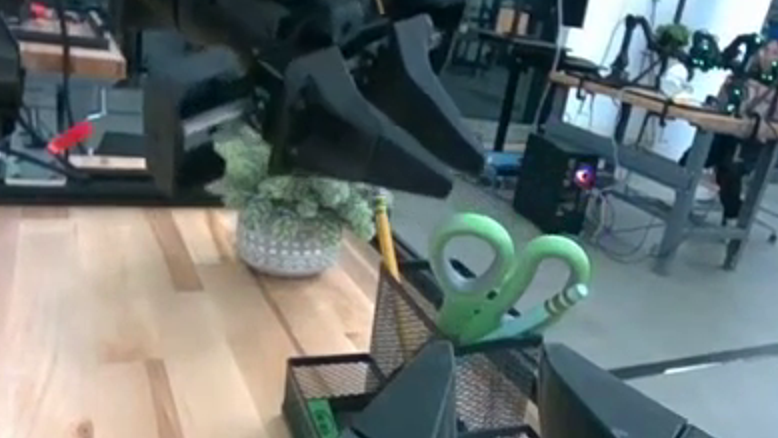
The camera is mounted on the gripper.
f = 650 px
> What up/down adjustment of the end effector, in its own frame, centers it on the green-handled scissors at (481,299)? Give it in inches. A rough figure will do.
3 inches down
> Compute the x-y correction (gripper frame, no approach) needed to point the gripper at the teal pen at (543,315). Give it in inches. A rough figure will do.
1 inch right, 3 inches down
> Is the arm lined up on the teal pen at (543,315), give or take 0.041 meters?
No
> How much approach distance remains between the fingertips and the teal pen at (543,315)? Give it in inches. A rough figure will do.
Approx. 8 inches
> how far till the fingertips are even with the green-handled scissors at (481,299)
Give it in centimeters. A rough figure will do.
Approx. 20 centimeters
